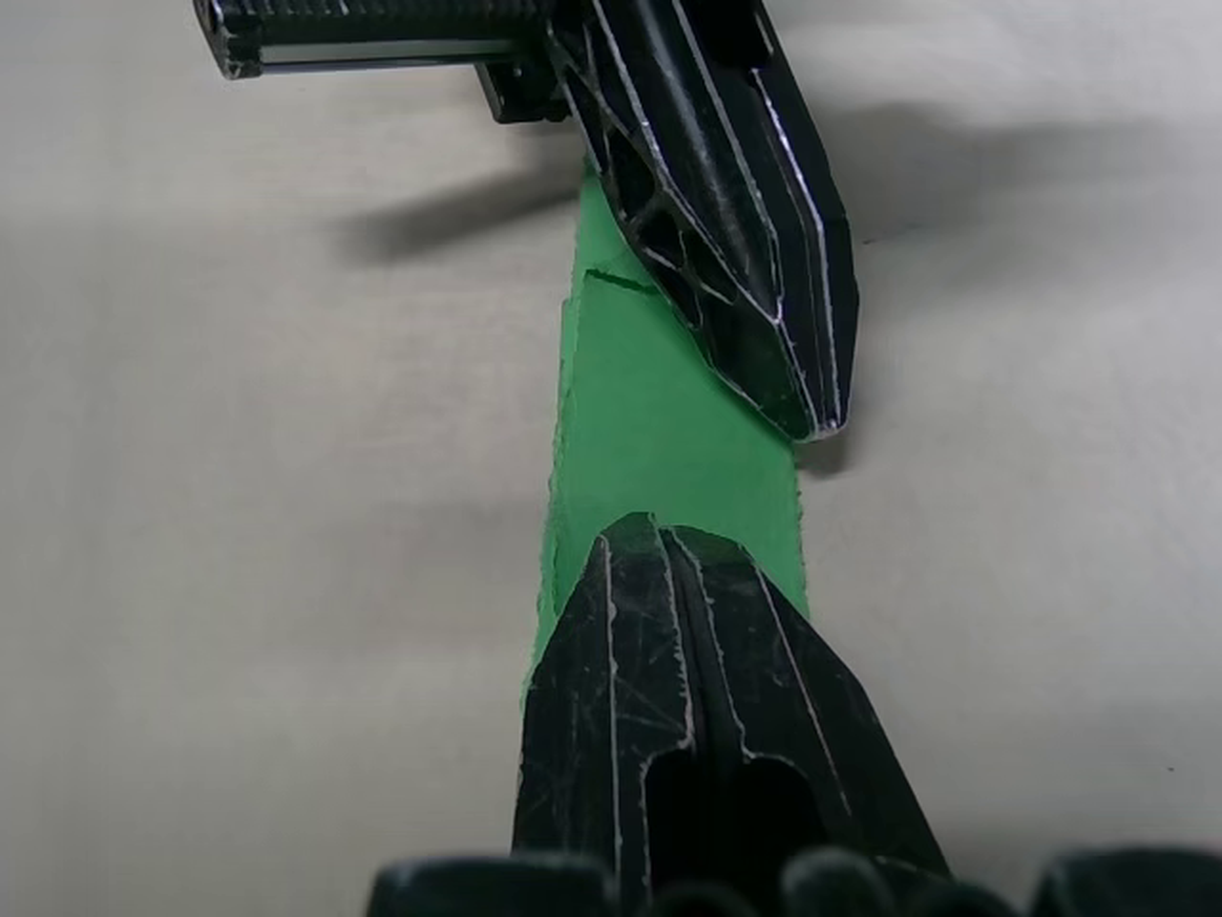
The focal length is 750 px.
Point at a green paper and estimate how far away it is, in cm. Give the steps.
Pixel: (659, 411)
Opposite edges: (557, 414), (775, 429)
Size in the image = √((775 - 557)² + (429 - 414)²) = 219 px
Actual size ≈ 3.3 cm
Depth = focal length × actual size / size in the image = 750 × 3.3 / 219 = 11.3 cm
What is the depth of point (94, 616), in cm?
9.9
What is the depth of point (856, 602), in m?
0.11
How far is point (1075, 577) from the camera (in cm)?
11.0
